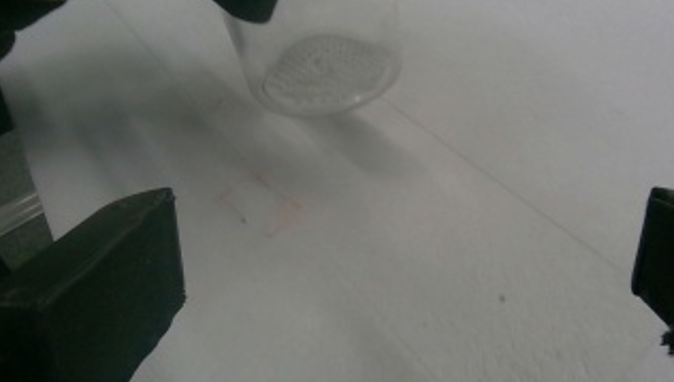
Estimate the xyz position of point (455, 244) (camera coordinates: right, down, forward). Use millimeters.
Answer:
(57, 25, 220)

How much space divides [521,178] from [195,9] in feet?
1.02

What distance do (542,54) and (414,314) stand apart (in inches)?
7.85

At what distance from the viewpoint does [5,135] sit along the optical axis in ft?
1.13

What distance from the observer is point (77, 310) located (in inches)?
2.48

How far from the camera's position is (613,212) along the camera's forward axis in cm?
21.6

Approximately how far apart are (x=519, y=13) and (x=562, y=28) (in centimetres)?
3.4

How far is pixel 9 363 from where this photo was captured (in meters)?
0.06

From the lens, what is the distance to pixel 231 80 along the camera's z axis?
328mm

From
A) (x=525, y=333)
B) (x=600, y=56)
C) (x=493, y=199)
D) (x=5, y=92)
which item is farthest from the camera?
(x=5, y=92)

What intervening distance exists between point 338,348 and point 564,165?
14.9cm

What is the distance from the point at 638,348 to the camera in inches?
7.00

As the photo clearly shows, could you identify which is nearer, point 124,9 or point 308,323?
point 308,323

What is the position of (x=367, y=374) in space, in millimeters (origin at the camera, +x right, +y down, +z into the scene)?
(13, 75, 191)

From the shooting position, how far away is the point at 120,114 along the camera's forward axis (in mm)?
323

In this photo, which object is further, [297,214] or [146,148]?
[146,148]

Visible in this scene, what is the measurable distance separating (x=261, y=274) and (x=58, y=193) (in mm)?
145

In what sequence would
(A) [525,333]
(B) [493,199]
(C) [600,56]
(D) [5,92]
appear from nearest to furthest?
1. (A) [525,333]
2. (B) [493,199]
3. (C) [600,56]
4. (D) [5,92]

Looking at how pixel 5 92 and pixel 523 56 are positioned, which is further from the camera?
pixel 5 92

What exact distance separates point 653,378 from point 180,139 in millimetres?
274

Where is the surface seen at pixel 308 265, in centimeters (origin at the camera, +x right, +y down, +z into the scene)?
(-1.4, 3.6, 22.7)

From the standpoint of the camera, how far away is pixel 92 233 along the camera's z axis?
0.07m

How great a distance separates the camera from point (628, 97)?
0.26 m
